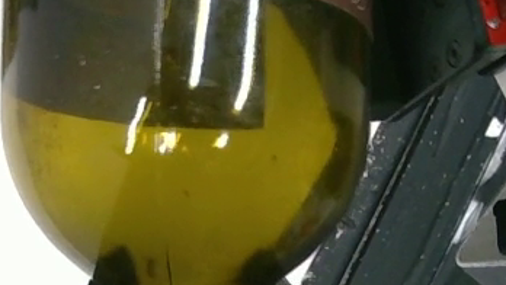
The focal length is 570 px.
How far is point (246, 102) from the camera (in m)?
0.101
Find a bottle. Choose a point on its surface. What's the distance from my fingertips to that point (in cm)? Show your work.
Where the fingertips would meet: pixel (197, 280), depth ~ 14.9 cm
Bottle: pixel (186, 41), depth ~ 9.7 cm
Forward = object depth - fingertip depth = 9.7 - 14.9 = -5.2 cm
Right of the fingertips ~ 0.0 cm
Down from the fingertips ~ -4.7 cm
Distance = sqrt(forward**2 + right**2 + down**2) = sqrt((-5.2)**2 + 0.0**2 + (-4.7)**2) = 7.0 cm
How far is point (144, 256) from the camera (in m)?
0.106
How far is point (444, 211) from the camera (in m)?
0.455
